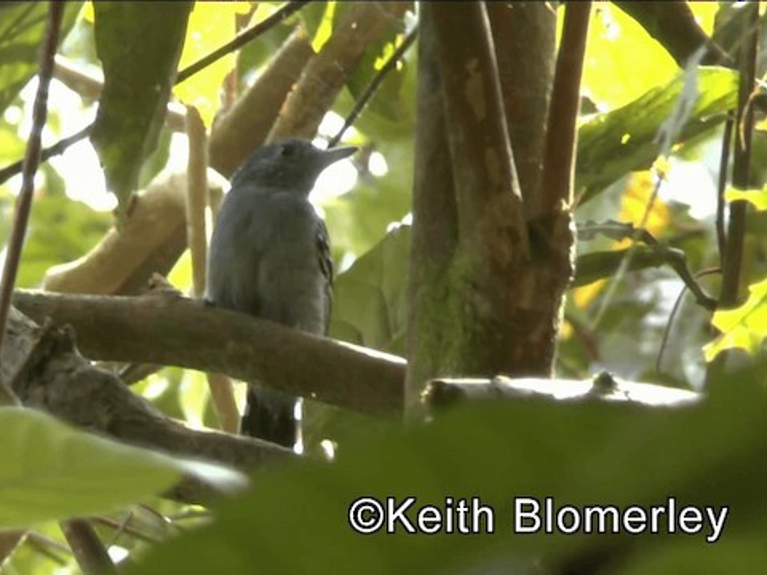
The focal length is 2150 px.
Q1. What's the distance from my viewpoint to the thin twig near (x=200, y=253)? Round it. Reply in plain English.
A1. That's 85 cm.

